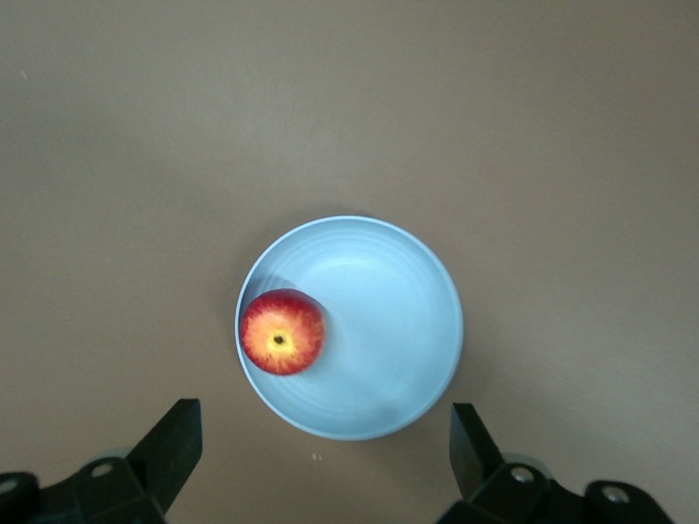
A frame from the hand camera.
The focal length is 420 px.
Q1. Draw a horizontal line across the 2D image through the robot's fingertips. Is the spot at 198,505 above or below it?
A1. below

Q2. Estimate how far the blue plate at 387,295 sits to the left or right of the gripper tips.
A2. 4.1 centimeters to the right

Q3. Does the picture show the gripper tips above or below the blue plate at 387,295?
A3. below

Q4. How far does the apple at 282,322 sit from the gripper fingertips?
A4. 18.0 centimeters

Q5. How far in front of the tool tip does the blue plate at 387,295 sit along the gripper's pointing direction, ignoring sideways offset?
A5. 22.6 centimeters

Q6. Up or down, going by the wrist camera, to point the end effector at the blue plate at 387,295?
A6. up

